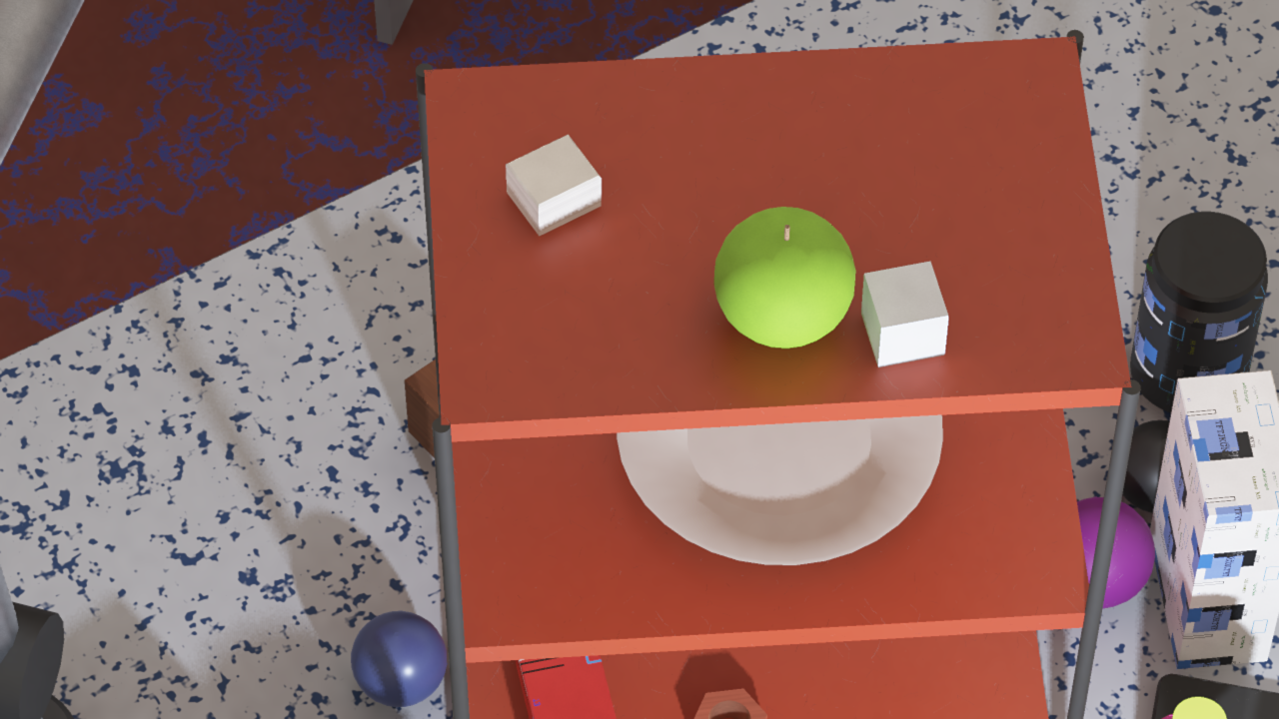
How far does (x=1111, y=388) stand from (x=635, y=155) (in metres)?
0.28

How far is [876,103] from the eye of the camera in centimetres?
221.6

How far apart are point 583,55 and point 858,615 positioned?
152.2 cm

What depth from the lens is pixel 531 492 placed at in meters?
2.33

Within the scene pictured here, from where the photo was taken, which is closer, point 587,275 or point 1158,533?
point 587,275

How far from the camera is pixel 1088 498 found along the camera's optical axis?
100.10 inches

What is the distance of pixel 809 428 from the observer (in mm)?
2354

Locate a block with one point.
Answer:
(554, 185)

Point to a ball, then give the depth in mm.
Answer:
[399,659], 2481 mm

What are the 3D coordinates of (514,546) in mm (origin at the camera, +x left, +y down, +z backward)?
(68, 102, -2315)

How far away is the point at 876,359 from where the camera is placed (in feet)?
6.96

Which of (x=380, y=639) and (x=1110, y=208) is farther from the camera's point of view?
(x=1110, y=208)

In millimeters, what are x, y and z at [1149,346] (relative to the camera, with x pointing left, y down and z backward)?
(-312, -8, -2602)

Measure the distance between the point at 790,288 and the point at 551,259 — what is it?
0.14 meters

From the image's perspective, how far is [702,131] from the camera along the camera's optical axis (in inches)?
86.82

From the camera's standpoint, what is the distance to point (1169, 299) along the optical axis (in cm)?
255.7

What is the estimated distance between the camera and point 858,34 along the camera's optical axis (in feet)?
9.23

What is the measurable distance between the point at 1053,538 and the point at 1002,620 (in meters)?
0.06

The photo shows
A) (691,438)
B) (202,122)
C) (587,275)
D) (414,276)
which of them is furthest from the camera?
(202,122)
